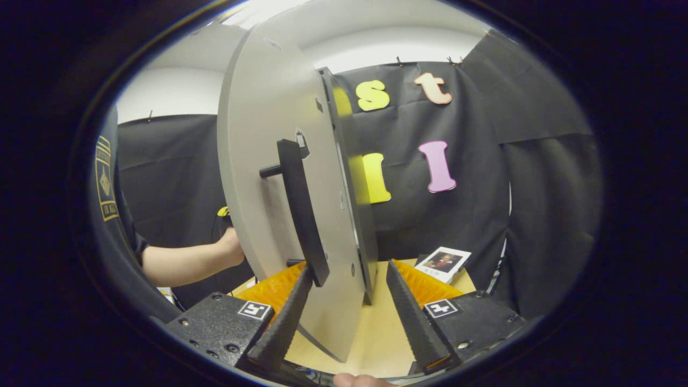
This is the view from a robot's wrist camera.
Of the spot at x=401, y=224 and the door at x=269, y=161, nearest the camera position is the door at x=269, y=161.
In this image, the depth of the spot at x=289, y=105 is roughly 0.165 m.
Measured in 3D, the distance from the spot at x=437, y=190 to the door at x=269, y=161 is 0.740 m.
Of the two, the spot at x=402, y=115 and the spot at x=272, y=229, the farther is the spot at x=402, y=115.
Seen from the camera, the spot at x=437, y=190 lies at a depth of 0.691 m.
